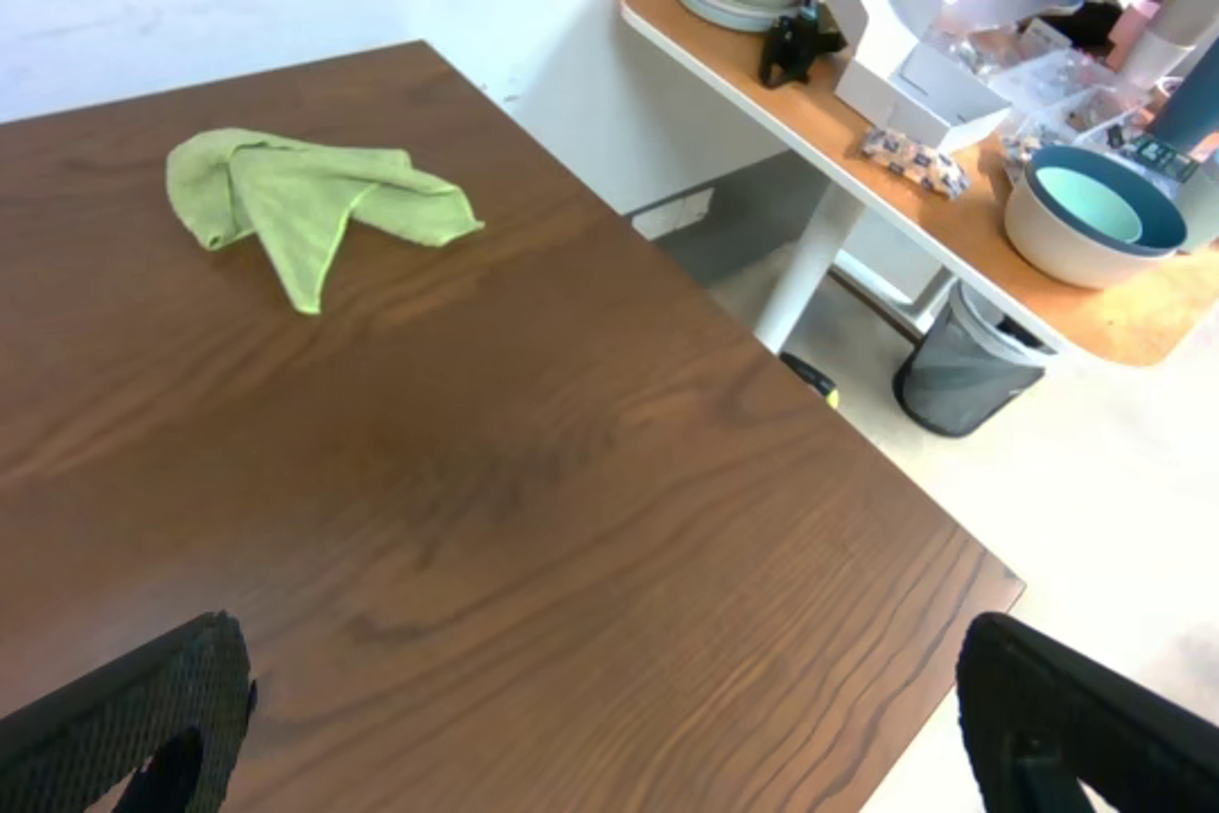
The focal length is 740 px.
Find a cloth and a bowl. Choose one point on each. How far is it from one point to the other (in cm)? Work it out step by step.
Cloth: pixel (305, 193), depth ≈ 57.8 cm
Bowl: pixel (1098, 208), depth ≈ 80.9 cm
Difference in the image plane ≈ 79.3 cm
Depth difference = 80.9 - 57.8 = 23.1 cm
Straight-line distance = √(difference in the image plane² + depth difference²) = √(79.3² + 23.1²) = 82.6 cm
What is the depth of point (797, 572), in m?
0.510
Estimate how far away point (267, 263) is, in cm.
57.0
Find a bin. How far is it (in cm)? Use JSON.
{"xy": [969, 360], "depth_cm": 166.0}
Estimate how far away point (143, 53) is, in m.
0.659
